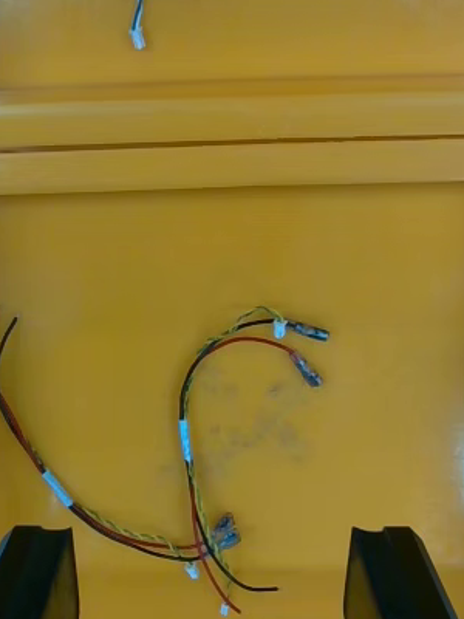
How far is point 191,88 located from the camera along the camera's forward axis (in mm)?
244

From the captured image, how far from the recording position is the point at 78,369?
311mm

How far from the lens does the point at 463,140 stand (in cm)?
20.9

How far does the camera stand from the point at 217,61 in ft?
0.845

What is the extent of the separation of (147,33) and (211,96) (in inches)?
2.62

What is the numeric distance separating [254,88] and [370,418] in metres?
0.178

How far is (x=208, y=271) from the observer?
292 millimetres

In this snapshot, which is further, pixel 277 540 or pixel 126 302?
pixel 277 540

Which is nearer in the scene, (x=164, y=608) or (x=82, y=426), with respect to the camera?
(x=82, y=426)

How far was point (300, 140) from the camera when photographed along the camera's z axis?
0.691ft

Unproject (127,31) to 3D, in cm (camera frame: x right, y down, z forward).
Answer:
(-4.5, -12.0, 25.2)

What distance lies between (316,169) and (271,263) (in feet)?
0.275

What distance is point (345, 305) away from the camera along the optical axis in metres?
0.299

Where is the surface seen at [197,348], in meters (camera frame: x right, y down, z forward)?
(-0.017, 0.019, 0.307)

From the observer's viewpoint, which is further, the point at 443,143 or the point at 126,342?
the point at 126,342

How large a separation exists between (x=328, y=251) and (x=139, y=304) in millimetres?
94

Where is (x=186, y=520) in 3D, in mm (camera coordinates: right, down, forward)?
(-25, 114, 345)

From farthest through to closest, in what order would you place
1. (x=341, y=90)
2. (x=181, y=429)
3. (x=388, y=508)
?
(x=388, y=508), (x=181, y=429), (x=341, y=90)

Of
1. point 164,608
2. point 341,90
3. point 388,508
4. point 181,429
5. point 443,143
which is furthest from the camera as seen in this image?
point 164,608

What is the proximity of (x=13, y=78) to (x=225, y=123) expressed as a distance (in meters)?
0.115

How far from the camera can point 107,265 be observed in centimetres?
29.1

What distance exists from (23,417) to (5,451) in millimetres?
24

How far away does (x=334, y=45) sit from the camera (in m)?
0.255
